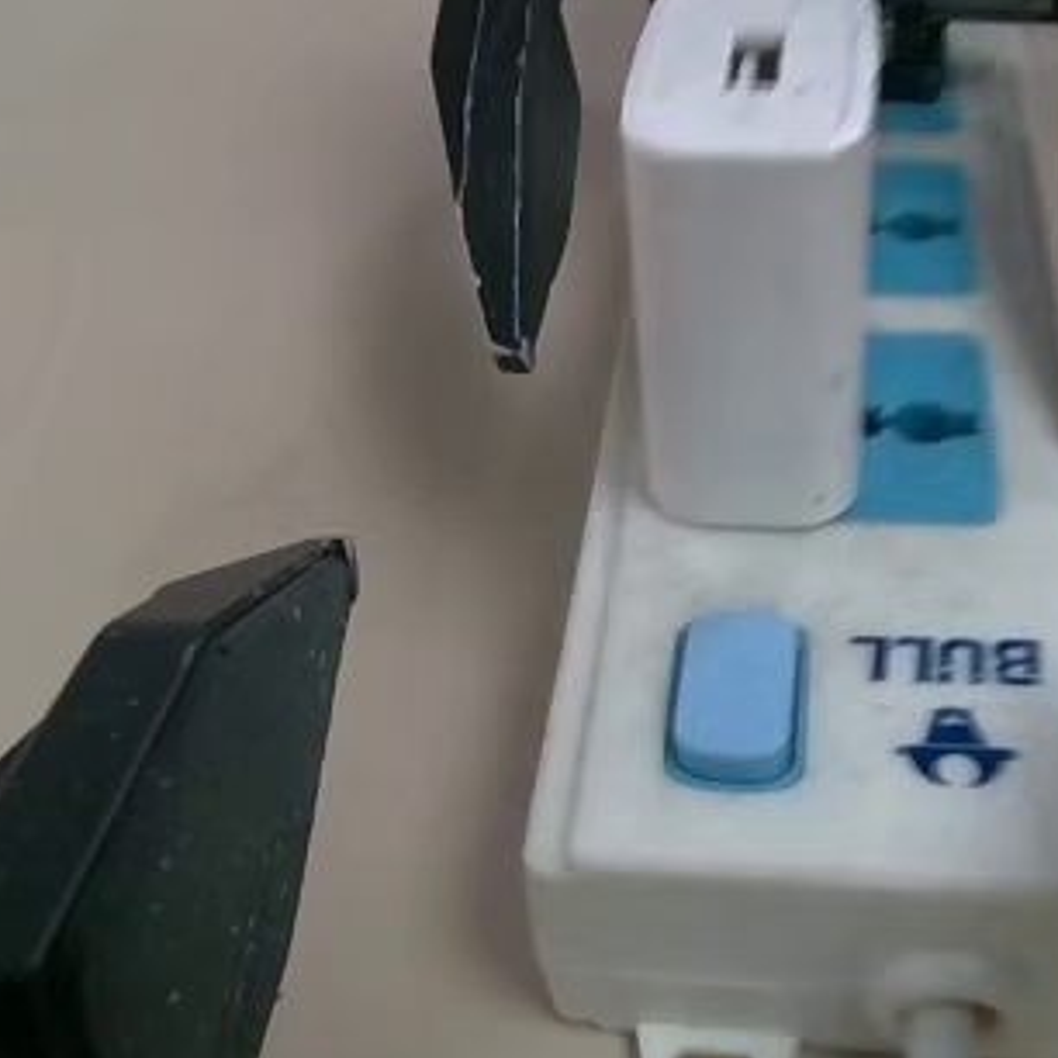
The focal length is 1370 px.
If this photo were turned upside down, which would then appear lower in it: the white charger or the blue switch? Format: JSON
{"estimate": "the white charger"}
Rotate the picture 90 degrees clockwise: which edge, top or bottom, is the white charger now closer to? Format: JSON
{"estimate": "bottom"}
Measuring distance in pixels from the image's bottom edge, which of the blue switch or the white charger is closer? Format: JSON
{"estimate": "the blue switch"}
